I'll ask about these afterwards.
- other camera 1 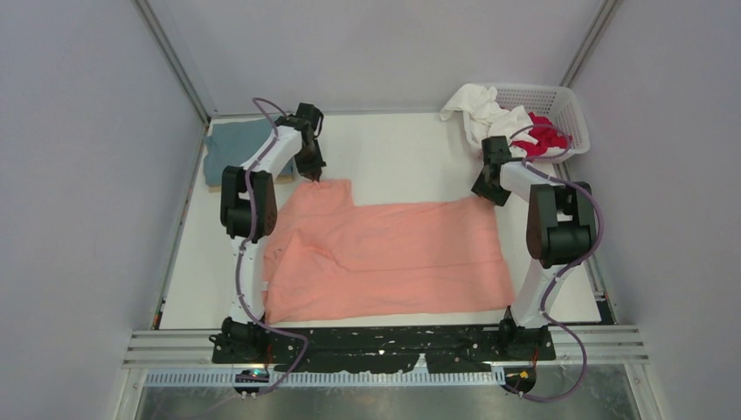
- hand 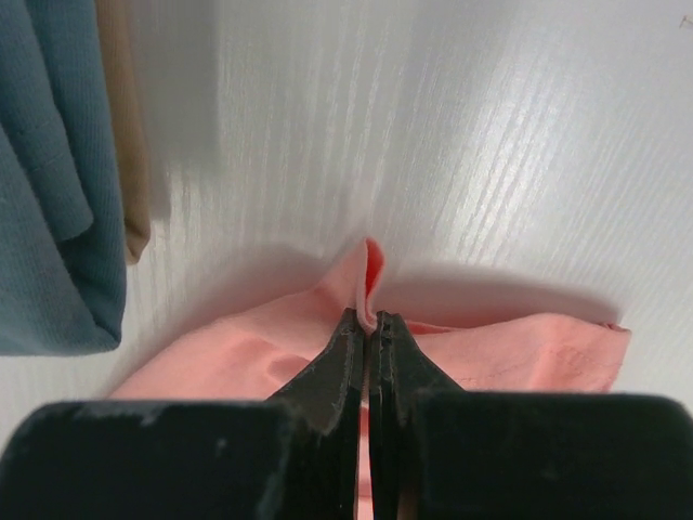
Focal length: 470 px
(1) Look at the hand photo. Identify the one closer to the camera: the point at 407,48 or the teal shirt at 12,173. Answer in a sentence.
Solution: The teal shirt at 12,173 sits closer.
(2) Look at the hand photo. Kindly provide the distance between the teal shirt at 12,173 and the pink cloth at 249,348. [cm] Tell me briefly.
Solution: Close to 10 centimeters.
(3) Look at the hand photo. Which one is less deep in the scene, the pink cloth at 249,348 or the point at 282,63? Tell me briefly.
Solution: the point at 282,63
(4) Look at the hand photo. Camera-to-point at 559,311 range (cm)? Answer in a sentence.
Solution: It's roughly 17 centimeters from the lens.
